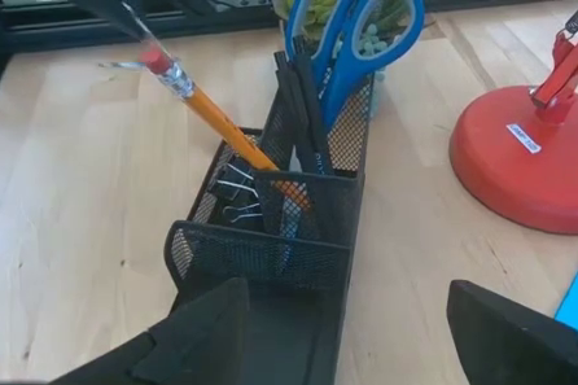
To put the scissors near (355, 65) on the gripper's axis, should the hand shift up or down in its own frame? up
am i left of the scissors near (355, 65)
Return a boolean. true
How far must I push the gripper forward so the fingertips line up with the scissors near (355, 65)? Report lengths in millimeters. 165 millimeters
